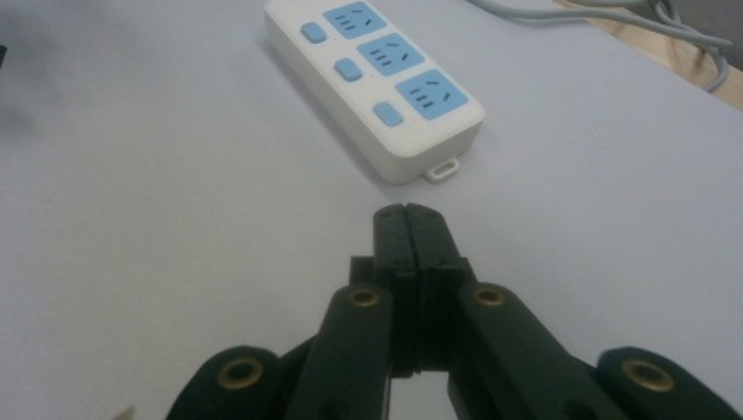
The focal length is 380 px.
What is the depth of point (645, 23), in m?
0.334
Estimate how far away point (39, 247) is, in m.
0.193
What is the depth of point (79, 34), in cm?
27.8
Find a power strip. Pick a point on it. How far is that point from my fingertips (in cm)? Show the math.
Where the fingertips would meet: pixel (401, 232), depth ≈ 11.2 cm
Power strip: pixel (405, 112), depth ≈ 22.2 cm
Ahead = object depth - fingertip depth = 22.2 - 11.2 = 11.0 cm
Right of the fingertips ≈ 1.1 cm
Down from the fingertips ≈ -6.3 cm
Distance = √(ahead² + right² + down²) = √(11.0² + 1.1² + (-6.3)²) = 12.7 cm
